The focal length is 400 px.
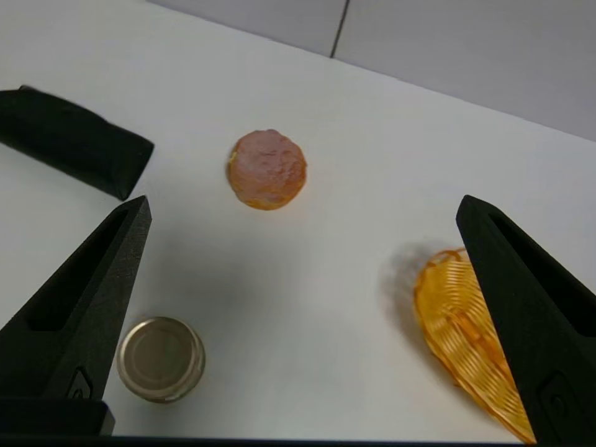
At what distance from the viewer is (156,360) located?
11.80 inches

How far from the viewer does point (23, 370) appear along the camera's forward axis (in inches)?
2.37

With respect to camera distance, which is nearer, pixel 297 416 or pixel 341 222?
pixel 297 416

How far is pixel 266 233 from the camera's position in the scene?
0.387 meters

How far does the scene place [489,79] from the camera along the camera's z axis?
467mm

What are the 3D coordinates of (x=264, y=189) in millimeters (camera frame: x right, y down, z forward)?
(-31, -31, 363)

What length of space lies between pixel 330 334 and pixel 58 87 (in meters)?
0.393

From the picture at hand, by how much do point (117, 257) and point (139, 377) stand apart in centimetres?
24.1

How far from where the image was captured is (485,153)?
468mm

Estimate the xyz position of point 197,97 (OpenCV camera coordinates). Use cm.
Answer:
(-11.3, -14.1, 44.6)

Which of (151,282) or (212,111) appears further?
(212,111)

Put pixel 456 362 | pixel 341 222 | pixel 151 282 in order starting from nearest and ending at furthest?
pixel 456 362 < pixel 151 282 < pixel 341 222

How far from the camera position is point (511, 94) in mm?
475

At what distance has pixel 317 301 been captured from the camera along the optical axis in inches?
14.44

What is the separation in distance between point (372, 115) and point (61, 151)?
12.96 inches

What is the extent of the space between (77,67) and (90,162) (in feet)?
0.528

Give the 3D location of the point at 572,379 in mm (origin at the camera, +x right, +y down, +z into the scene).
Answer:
(48, 27, 73)

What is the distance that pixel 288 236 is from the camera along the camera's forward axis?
1.277 feet

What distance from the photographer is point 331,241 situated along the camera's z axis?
394 millimetres

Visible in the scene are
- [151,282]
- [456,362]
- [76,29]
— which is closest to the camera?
[456,362]

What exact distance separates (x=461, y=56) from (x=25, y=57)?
1.607 feet

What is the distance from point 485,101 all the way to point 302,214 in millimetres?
271

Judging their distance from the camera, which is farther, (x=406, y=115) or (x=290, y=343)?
(x=406, y=115)
